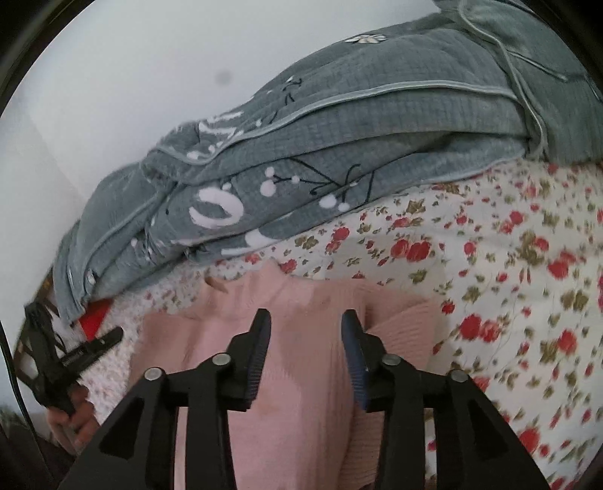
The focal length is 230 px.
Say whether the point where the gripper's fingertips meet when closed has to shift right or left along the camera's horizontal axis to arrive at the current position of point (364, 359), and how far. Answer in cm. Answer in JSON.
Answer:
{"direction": "right", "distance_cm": 2.0}

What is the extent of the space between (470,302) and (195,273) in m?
0.43

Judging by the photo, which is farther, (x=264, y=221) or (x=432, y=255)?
(x=264, y=221)

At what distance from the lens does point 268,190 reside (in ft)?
0.95

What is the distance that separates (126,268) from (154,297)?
10.5 centimetres

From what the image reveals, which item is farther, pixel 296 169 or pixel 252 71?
pixel 252 71

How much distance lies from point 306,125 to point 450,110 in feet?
0.54

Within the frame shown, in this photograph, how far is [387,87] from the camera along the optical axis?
182 mm

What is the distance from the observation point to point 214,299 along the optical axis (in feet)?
0.96

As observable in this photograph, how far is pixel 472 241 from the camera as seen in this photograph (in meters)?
0.17

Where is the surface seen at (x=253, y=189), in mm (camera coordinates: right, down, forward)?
(-71, -89, 295)

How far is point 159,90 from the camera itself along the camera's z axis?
0.43 m

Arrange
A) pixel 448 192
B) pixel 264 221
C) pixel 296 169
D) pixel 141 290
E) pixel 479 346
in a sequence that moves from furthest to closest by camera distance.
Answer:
1. pixel 141 290
2. pixel 264 221
3. pixel 296 169
4. pixel 448 192
5. pixel 479 346

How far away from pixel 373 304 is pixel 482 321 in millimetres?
88

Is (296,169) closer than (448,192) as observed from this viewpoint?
No

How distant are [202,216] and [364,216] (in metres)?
0.23

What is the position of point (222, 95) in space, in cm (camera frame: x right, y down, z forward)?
(-21.6, -41.7, 46.6)

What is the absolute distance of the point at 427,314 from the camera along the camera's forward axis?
143mm

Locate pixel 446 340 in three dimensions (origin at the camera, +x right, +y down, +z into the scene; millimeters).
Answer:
(100, 59, 136)

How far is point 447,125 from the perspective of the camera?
7.43 inches

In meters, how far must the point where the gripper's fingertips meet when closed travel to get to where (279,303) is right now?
0.11

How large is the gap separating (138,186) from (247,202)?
33.1 cm

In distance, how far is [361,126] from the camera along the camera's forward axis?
21.5 centimetres

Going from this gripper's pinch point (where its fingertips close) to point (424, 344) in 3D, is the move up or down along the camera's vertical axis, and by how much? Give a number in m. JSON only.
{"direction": "down", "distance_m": 0.022}

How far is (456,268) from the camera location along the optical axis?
0.546ft

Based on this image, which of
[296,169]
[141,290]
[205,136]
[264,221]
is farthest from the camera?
[141,290]

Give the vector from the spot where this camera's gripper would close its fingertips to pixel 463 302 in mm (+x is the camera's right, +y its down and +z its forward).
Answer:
(118, -1, 16)
